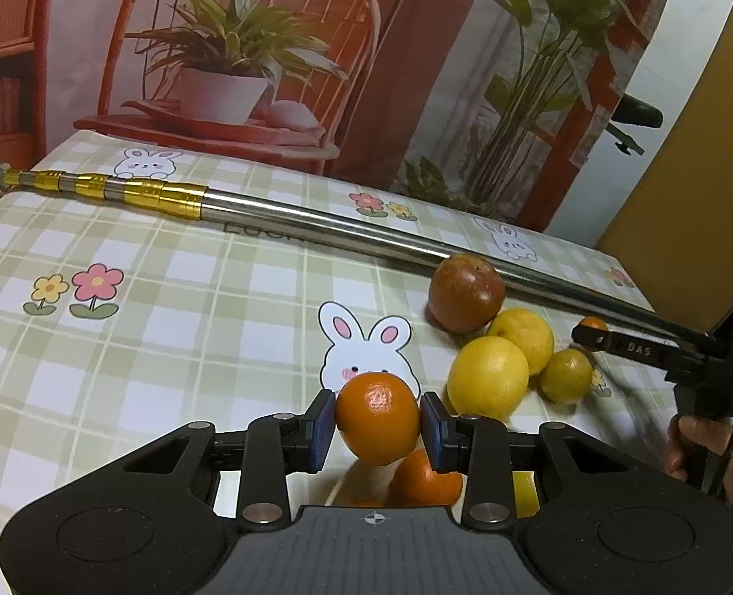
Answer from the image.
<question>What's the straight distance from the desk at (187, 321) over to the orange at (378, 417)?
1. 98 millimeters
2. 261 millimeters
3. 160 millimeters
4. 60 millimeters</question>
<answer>3</answer>
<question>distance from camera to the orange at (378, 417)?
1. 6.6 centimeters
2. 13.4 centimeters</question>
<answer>2</answer>
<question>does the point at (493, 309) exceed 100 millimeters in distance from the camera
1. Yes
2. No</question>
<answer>1</answer>
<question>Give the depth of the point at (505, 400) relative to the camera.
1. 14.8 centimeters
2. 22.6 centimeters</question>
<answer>2</answer>
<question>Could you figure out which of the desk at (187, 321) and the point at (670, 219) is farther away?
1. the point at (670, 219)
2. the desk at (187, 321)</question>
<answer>1</answer>
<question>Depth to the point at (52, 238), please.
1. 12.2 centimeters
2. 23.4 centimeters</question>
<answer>2</answer>
